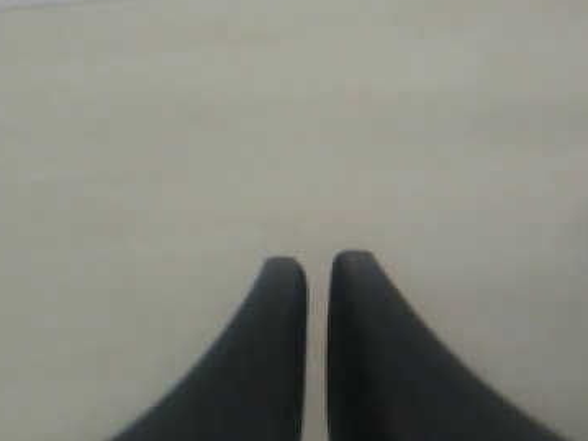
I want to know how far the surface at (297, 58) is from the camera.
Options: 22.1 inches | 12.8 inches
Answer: 22.1 inches
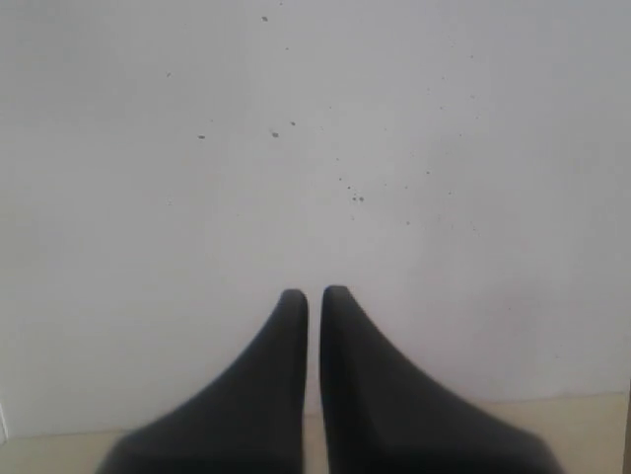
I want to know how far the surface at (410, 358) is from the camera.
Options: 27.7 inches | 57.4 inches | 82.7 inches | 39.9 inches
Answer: 27.7 inches
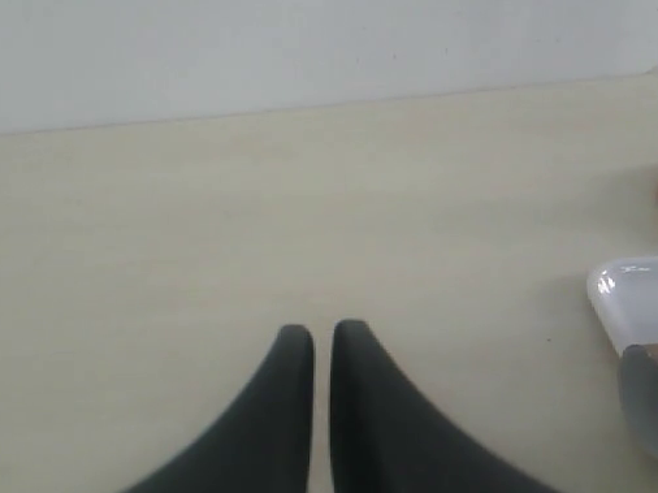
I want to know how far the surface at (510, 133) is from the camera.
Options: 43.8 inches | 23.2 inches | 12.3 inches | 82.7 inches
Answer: 23.2 inches
